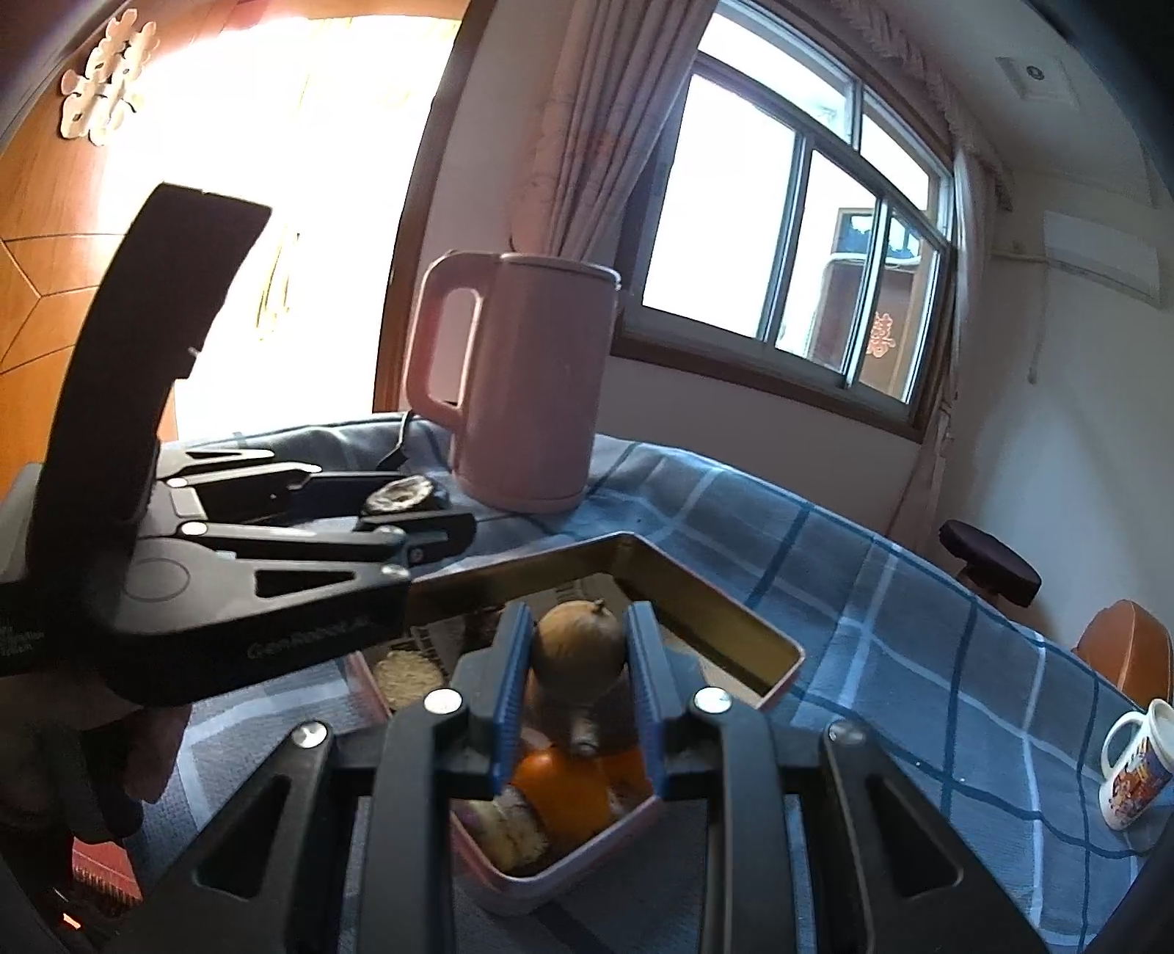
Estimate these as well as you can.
Prompt: How far does the pink electric kettle at <519, 422> lie from the point of view of this shot?
Response: around 38.9 centimeters

Prompt: how wide the small yellow-brown round fruit at <580, 647> is?
Response: around 2.6 centimeters

Prompt: How far is the small yellow-brown round fruit at <580, 647> away from the pink electric kettle at <519, 422>?
Response: around 30.4 centimeters

